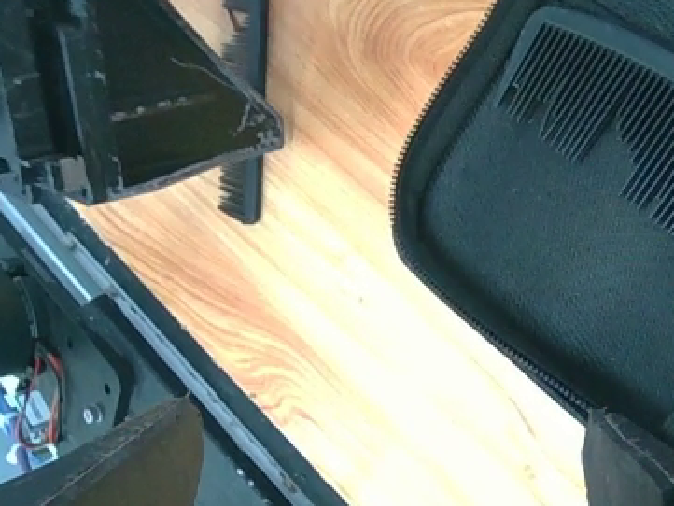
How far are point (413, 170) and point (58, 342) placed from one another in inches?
11.69

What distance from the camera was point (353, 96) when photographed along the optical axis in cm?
28.5

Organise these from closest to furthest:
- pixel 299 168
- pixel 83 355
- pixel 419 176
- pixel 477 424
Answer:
pixel 419 176 → pixel 477 424 → pixel 299 168 → pixel 83 355

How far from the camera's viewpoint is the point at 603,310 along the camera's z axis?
20.2cm

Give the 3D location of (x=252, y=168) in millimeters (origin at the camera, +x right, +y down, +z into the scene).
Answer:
(-32, -32, 326)

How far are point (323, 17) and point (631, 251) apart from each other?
14.6 cm

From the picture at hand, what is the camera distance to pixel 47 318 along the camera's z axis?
46.3 cm

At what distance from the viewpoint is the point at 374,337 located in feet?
0.964

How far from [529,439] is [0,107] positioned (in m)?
0.182

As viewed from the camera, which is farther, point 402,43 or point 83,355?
point 83,355

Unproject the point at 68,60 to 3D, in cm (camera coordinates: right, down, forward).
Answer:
(-7.3, -5.2, 23.4)

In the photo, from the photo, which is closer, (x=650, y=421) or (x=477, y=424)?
(x=650, y=421)

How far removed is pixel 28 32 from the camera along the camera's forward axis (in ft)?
0.752

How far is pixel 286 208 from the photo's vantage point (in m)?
0.319

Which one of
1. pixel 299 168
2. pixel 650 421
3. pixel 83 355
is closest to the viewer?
pixel 650 421

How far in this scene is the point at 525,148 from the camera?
0.706 ft

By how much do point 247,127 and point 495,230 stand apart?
108 millimetres

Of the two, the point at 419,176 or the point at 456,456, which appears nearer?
the point at 419,176

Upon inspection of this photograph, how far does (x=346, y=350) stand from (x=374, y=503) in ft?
0.201

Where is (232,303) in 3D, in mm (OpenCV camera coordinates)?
(-44, 22, 354)

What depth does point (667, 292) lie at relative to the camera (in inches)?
7.50

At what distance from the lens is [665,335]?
191 mm

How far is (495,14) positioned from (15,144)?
135 millimetres
